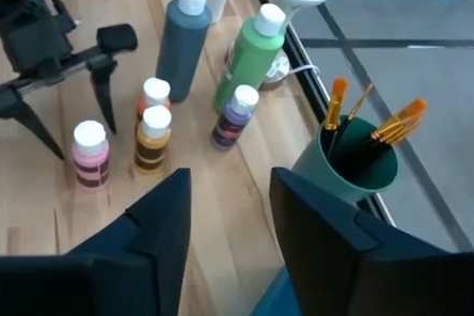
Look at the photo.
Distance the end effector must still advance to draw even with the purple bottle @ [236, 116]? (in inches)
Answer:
approximately 10.6 in
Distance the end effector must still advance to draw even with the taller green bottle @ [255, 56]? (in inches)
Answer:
approximately 11.2 in
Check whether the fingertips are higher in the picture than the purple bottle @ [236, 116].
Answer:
no
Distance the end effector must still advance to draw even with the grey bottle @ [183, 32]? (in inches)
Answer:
approximately 11.0 in
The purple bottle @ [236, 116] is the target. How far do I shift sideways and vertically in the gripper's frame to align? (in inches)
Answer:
right 0.9 in, down 2.8 in
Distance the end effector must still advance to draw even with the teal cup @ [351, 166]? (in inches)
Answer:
approximately 9.6 in
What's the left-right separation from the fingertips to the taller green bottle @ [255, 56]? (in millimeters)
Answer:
right 44 mm
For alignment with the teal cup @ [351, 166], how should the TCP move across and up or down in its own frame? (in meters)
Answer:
right 0.149 m, down 0.117 m
